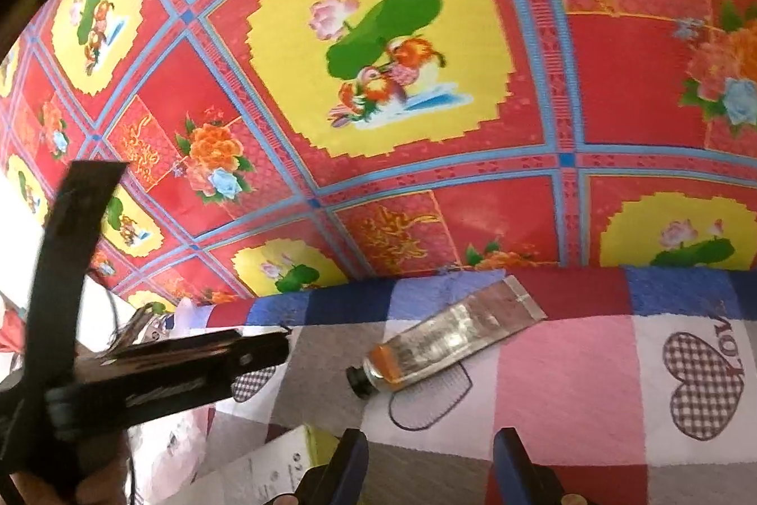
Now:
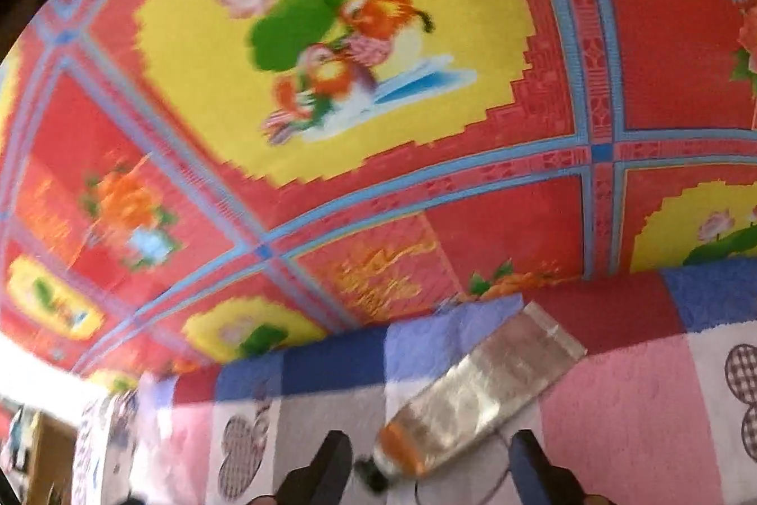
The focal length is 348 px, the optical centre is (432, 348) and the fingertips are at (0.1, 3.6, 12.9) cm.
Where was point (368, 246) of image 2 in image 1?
[390, 211]
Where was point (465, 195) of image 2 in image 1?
[463, 181]
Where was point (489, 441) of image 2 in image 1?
[453, 368]
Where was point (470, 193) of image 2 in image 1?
[467, 181]
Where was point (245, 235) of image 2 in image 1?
[302, 188]
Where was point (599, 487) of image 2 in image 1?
[534, 422]
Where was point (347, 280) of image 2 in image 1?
[372, 236]
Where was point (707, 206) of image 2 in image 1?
[667, 214]
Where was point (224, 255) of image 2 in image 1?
[283, 201]
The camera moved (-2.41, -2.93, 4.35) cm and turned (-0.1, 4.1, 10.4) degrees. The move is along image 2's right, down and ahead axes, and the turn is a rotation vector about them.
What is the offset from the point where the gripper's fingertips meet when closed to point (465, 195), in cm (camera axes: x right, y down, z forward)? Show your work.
In image 1: (463, 181)
Lens distortion: small
With the camera's turn undone = (463, 181) rotated by (0.1, -4.1, -10.4) degrees = (407, 180)
Parallax in x = 407 − 465 = -58 px
Pixels from centre = 407 − 432 = -25 px
Depth = (focal length × move right − pixels from centre × move ahead) ÷ parallax = (348 × (-2.41) − (-25) × 4.35) ÷ (-58) = (-838.68 − (-108.75)) ÷ (-58) = -729.93 ÷ (-58) = 12.6 cm
Right of the camera ≈ 1.3 cm
Down from the camera ≈ -6.0 cm
Offset = (right, down, depth) − fingertips = (1.3, -6.0, 12.6) − (0.1, 3.6, 12.9) = (1.2, -9.6, -0.3) cm
Between the fingers? no
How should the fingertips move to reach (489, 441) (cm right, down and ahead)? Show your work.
In image 1: (453, 368)
Lens distortion: small
With the camera's turn undone = (453, 368) rotated by (0.1, -4.1, -10.4) degrees = (431, 365)
Parallax in y = 365 − 441 = -76 px
Pixels from centre = 365 − 348 = 17 px
Depth = (focal length × move down − pixels from centre × move ahead) ÷ parallax = (348 × (-2.93) − 17 × 4.35) ÷ (-76) = (-1019.64 − 73.95) ÷ (-76) = -1093.59 ÷ (-76) = 14.4 cm
Right of the camera = (x − centre x) × depth ÷ focal length = (489 − 432) × 14.4 ÷ 348 = 2.4 cm
Down from the camera = (y − centre y) × depth ÷ focal length = (441 − 348) × 14.4 ÷ 348 = 3.8 cm
Offset = (right, down, depth) − fingertips = (2.4, 3.8, 14.4) − (0.1, 3.6, 12.9) = (2.3, 0.2, 1.5) cm
Between the fingers? maybe
